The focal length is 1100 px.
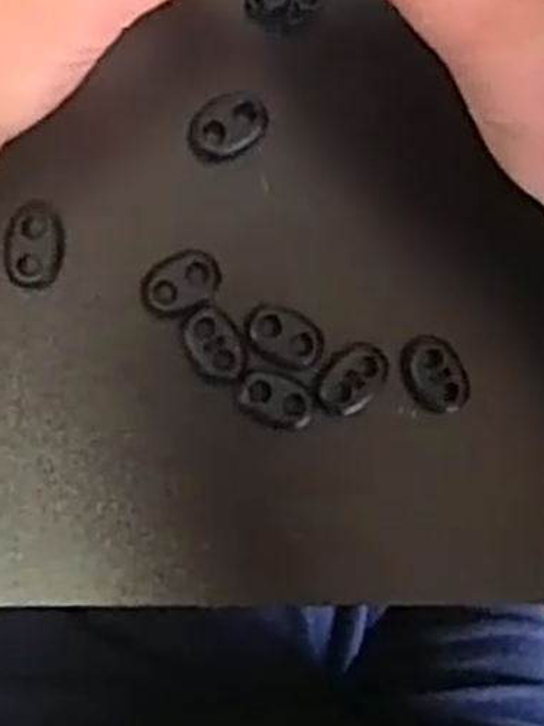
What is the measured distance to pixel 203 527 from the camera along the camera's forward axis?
0.435 m

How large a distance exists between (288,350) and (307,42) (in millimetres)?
129

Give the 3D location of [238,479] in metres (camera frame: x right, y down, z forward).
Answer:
(-0.013, 0.046, 0.434)

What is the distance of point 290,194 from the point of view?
41.0 cm

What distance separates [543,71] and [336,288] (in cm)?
19.3

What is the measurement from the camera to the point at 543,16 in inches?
9.10

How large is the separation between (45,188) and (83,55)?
15.6cm

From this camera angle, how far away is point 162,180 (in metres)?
0.402

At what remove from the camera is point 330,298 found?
42.4 cm

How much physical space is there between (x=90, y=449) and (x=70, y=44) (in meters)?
0.205

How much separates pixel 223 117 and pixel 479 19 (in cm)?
9.0

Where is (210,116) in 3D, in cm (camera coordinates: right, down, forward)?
(-1.7, -6.8, 30.5)

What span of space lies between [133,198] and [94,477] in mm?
104

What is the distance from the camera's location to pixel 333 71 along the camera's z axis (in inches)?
15.20

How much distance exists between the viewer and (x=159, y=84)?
38.7cm

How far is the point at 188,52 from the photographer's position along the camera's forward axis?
1.258 feet

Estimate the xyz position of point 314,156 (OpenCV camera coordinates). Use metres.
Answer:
(0.016, -0.075, 0.403)

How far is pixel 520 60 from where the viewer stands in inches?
9.30
